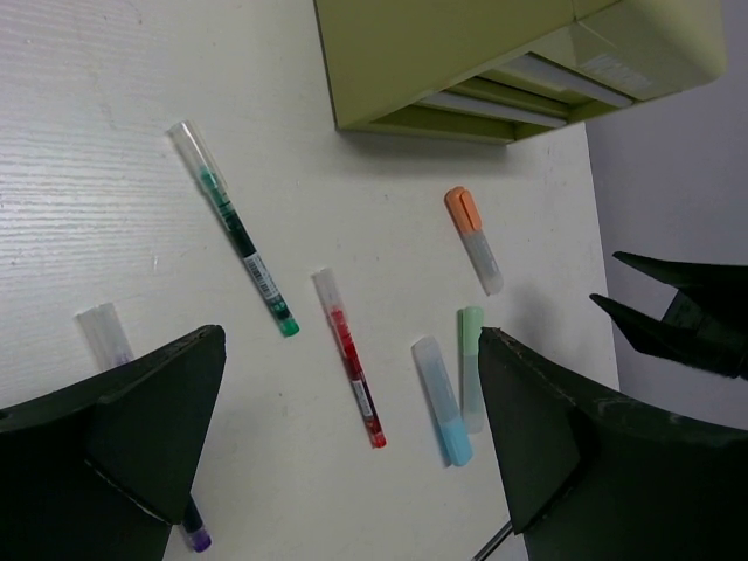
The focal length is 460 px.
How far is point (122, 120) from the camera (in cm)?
23.6
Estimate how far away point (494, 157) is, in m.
0.52
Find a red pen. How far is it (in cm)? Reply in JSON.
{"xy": [323, 279], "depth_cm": 32.0}
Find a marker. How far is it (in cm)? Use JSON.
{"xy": [185, 137], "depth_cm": 25.4}
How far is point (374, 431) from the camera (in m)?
0.34
